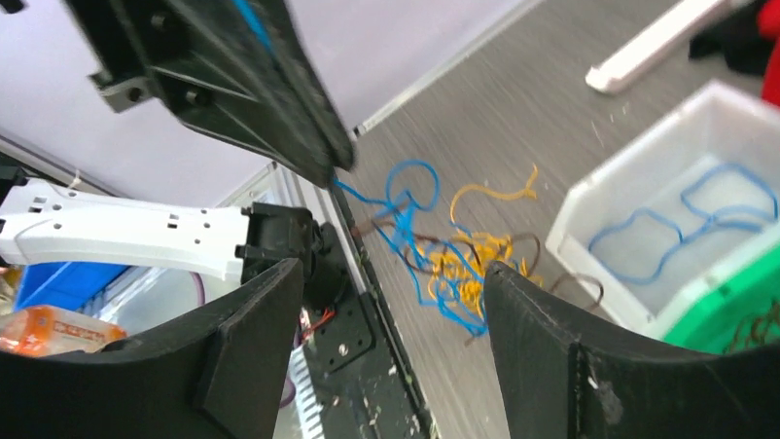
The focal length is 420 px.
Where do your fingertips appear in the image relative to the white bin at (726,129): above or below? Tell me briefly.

In the image, the fingertips are below the white bin at (726,129).

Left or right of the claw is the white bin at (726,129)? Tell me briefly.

Measured against the claw, the white bin lies right.

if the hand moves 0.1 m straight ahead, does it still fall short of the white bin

yes

